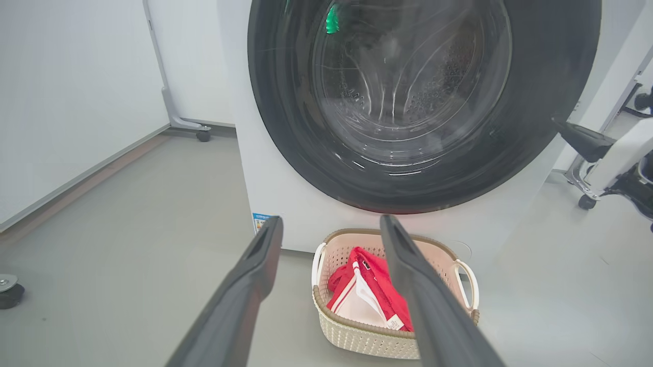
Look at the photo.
So how far away from us is the washing machine at pixel <278, 199> in this picture? Round it. Reply in plain English.

Estimated at 57 cm.

What's the range from the camera to the surface at <296, 182>? Round it. Reply in plain English.

The surface at <296, 182> sits about 53 cm away.

I'd like the distance from the camera to the surface at <153, 103>. Round it. Reply in plain English.

95 cm from the camera.

Checking: how far is the surface at <247, 75> from my camera right now? Round it. Reply in plain English.

The surface at <247, 75> sits about 42 cm away.

Find the depth of the surface at <258, 69>. Round it. Reply in plain English.

About 40 cm from the camera.

